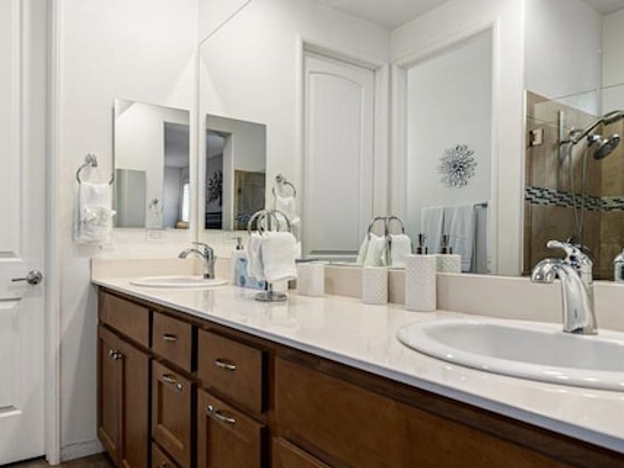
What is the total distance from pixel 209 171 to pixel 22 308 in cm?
110

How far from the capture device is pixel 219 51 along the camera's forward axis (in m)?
2.43

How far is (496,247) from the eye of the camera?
1282 mm

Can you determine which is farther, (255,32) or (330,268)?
(255,32)

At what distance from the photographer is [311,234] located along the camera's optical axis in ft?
6.11

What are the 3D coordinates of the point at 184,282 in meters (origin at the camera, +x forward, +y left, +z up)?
(2.22, 0.60, -0.23)

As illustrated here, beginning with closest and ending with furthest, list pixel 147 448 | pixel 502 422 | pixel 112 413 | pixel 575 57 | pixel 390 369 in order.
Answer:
pixel 502 422
pixel 390 369
pixel 575 57
pixel 147 448
pixel 112 413

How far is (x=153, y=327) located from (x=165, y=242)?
1.00 meters

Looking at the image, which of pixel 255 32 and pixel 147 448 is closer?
pixel 147 448

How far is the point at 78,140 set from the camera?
86.2 inches

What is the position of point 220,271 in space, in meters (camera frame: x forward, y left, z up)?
(2.36, 0.46, -0.19)

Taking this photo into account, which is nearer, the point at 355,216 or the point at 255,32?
the point at 355,216

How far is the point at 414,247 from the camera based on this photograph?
147cm

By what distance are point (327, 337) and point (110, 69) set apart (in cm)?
197

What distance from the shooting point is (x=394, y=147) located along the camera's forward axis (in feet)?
5.10

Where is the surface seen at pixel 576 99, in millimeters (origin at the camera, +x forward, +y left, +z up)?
(1113, -582, 295)

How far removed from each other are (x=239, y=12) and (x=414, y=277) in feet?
5.27

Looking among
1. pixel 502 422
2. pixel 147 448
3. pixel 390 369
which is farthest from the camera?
pixel 147 448

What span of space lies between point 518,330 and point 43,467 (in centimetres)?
210

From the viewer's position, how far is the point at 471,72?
53.6 inches

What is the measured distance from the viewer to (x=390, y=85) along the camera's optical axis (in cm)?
158

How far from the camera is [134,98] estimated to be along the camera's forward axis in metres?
2.38

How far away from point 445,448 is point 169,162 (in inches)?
84.5
